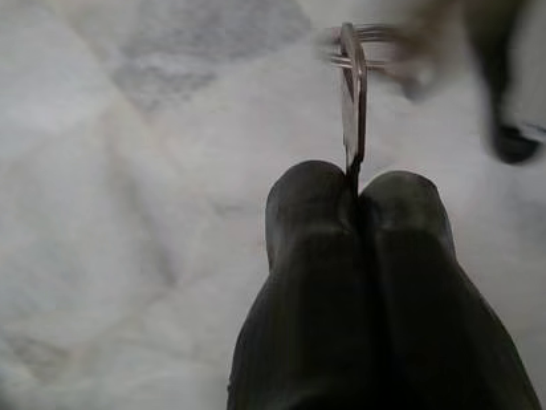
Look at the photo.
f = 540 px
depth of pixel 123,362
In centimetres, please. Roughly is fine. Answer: 88 cm.
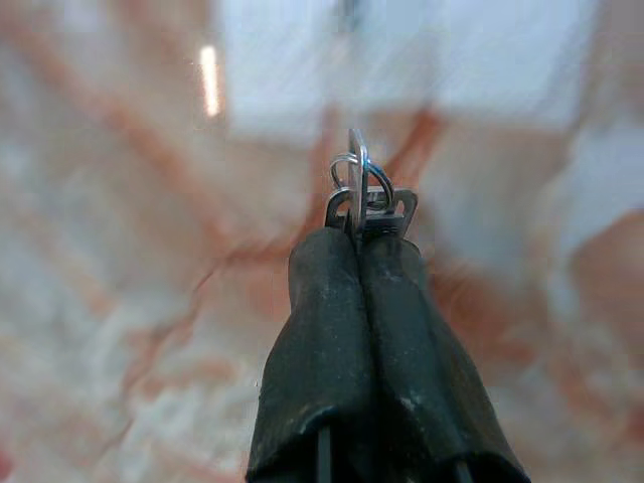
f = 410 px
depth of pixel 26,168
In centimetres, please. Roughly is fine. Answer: 19 cm.
